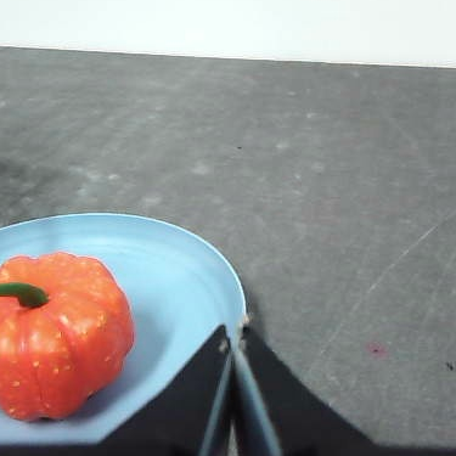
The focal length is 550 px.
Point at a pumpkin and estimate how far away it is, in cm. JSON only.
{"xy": [44, 332], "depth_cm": 23.3}
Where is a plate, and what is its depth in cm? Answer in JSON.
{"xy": [181, 272], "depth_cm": 34.0}
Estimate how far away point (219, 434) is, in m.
0.102
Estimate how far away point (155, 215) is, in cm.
41.6
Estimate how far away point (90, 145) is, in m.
0.524
